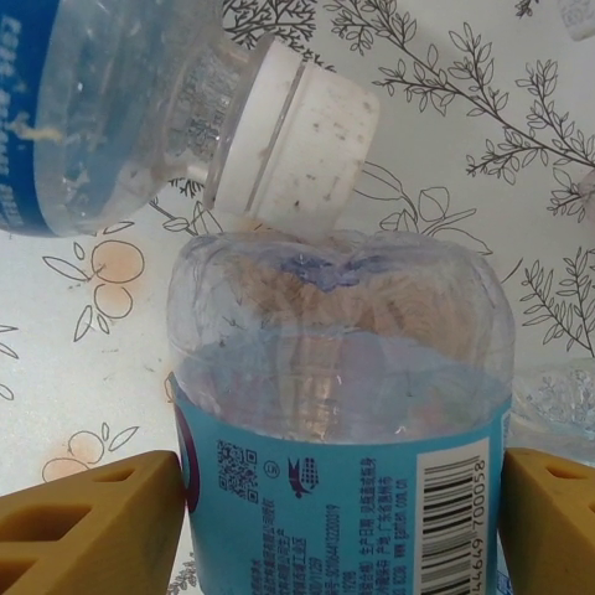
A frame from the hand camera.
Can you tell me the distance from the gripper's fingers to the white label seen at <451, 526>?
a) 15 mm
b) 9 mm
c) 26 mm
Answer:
c)
